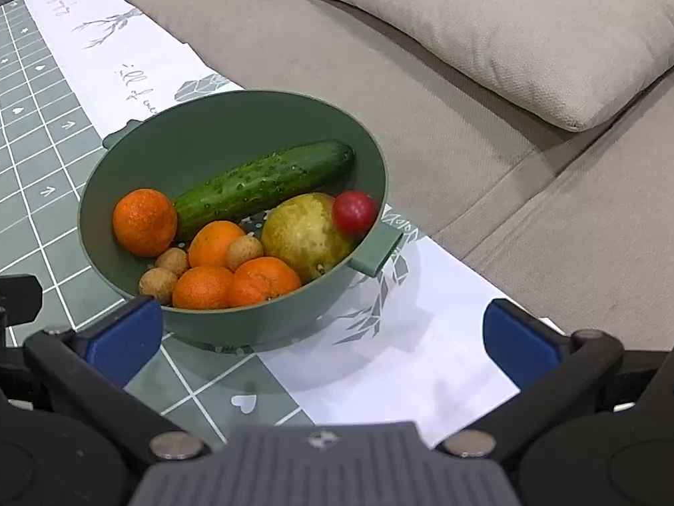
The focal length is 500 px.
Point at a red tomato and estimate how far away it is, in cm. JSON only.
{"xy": [351, 210], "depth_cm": 28.9}
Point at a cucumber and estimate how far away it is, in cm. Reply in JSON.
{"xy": [248, 189], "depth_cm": 33.9}
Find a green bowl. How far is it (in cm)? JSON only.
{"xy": [182, 147], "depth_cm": 37.3}
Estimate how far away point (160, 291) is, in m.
0.301
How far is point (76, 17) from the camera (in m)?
0.737
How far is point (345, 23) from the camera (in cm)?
60.5
